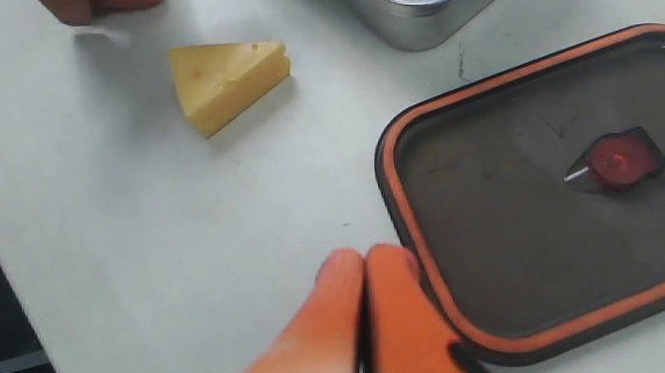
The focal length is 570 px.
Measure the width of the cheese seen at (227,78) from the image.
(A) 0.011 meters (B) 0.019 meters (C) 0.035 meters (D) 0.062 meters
D

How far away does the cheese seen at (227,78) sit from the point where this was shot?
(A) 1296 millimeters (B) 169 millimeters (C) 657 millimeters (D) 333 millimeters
D

